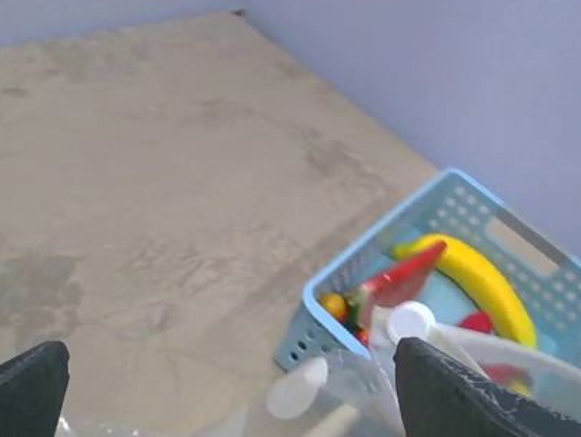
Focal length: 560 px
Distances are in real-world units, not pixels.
How far is the spot at pixel x=550, y=190 away from the spot at pixel x=183, y=434?
Answer: 22.5 in
the depth at the spot at pixel x=414, y=184?
Answer: 27.4 in
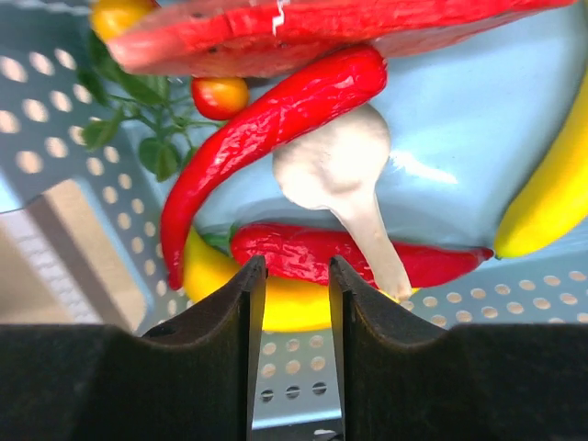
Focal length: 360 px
How far is the spot at pixel x=9, y=157 away from the spot at pixel x=84, y=276?
Answer: 2.0 in
the depth at the spot at pixel x=9, y=157?
Answer: 4.8 in
